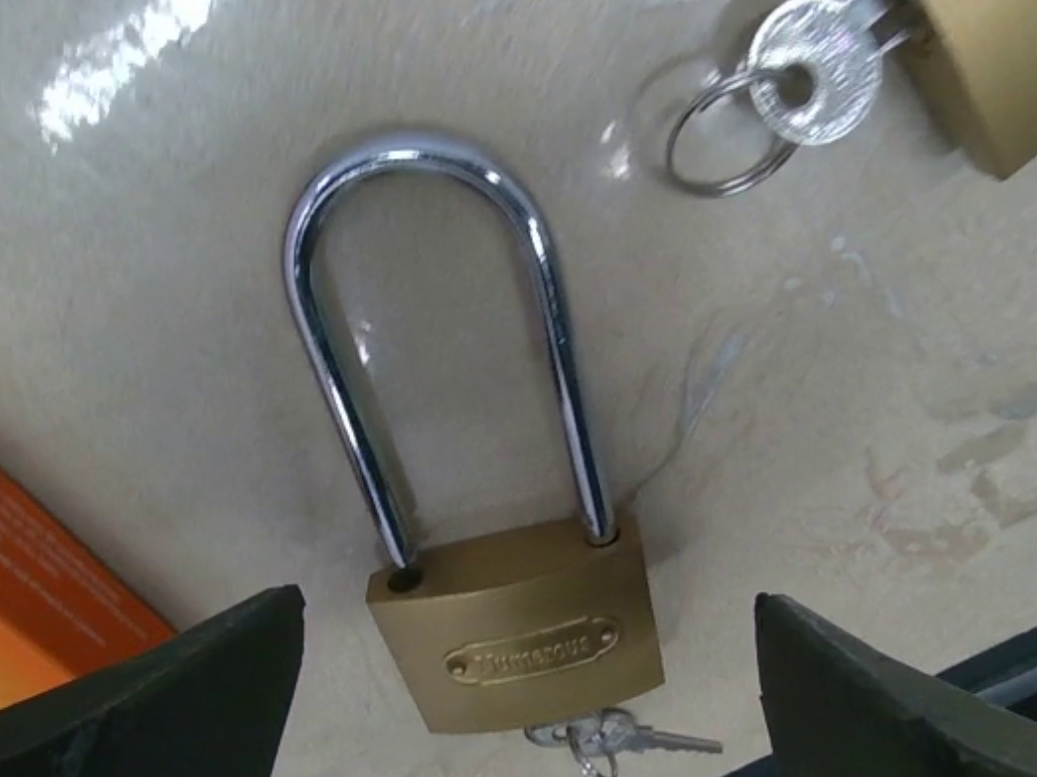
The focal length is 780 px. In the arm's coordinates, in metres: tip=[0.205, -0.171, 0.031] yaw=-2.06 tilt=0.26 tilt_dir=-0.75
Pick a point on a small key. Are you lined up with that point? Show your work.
Small key: pixel (819, 40)
Where the gripper would land: (525, 584)
Offset right in the picture ≈ 0.044 m
Offset up in the picture ≈ 0.095 m
Picture right, in the arm's axes = (cos(yaw), sin(yaw)) = (cos(-2.06), sin(-2.06)) = (-0.470, -0.883)
Picture up, in the arm's axes = (-sin(yaw), cos(yaw)) = (0.883, -0.470)
Move = offset right · picture right + offset up · picture up = 0.044 · (-0.470, -0.883) + 0.095 · (0.883, -0.470) = (0.063, -0.084) m
Goal = tip + move = (0.205, -0.171) + (0.063, -0.084) = (0.268, -0.255) m
Distance to move = √(0.063² + (-0.084)²) = 0.105 m
Lined up (within 0.02 m)? 0.105 ≥ 0.02, so no
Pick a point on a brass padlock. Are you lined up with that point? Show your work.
Brass padlock: pixel (523, 626)
Where the gripper would land: (525, 584)
Offset right in the picture ≈ -0.001 m
Offset up in the picture ≈ -0.011 m
Picture right, in the arm's axes = (cos(yaw), sin(yaw)) = (cos(-2.06), sin(-2.06)) = (-0.470, -0.883)
Picture up, in the arm's axes = (-sin(yaw), cos(yaw)) = (0.883, -0.470)
Move = offset right · picture right + offset up · picture up = -0.001 · (-0.470, -0.883) + (-0.011) · (0.883, -0.470) = (-0.009, 0.006) m
Goal = tip + move = (0.205, -0.171) + (-0.009, 0.006) = (0.196, -0.165) m
Distance to move = √((-0.009)² + 0.006²) = 0.011 m
Lined up (within 0.02 m)? 0.011 < 0.02, so yes
